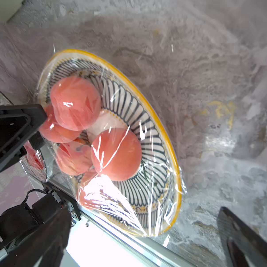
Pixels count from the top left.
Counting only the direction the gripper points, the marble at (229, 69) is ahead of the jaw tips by 4.2 cm.
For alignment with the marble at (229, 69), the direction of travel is right.
